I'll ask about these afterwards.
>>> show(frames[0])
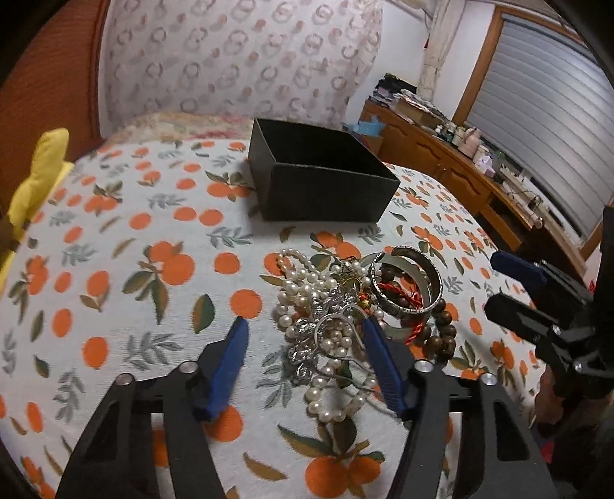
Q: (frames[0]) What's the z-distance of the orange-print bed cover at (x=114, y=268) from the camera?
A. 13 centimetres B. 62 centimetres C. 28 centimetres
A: A
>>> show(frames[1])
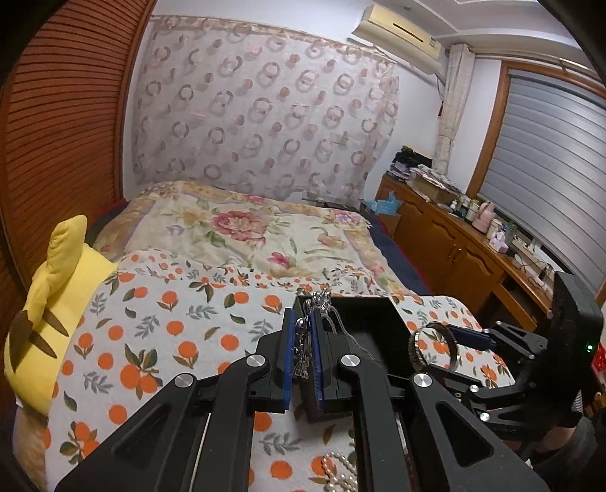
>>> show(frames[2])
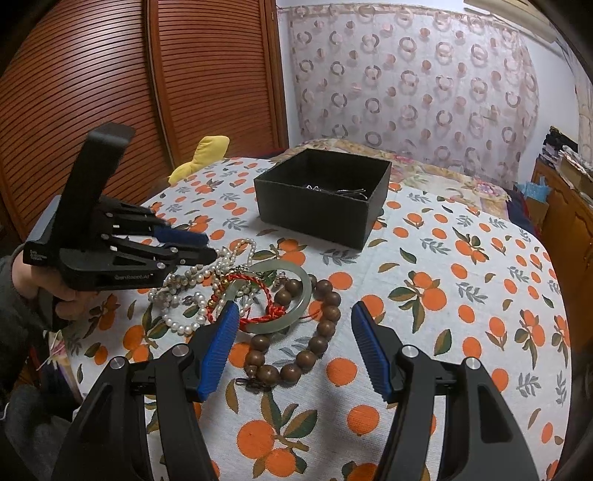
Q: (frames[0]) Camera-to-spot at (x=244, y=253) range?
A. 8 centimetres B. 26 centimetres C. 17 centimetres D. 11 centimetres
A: C
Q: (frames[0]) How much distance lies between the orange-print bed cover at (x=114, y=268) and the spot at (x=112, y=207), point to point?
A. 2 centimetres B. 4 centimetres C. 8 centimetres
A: C
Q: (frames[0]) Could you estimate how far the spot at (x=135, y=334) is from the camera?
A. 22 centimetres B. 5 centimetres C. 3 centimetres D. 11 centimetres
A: D
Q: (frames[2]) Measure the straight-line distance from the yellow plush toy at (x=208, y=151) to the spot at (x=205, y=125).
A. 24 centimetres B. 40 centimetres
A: B
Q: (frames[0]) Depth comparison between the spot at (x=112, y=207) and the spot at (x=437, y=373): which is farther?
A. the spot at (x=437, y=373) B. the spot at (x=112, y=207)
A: B
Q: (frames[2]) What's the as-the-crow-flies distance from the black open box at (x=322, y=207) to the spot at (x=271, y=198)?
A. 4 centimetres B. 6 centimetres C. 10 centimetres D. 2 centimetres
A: B
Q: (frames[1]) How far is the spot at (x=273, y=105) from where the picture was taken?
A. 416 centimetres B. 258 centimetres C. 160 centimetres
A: C
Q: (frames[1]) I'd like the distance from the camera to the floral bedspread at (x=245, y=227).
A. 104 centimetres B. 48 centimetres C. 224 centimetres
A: A
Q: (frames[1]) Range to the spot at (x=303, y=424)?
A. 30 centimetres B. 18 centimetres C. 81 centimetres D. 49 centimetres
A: B
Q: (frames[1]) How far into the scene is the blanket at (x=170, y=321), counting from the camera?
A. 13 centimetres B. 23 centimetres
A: B
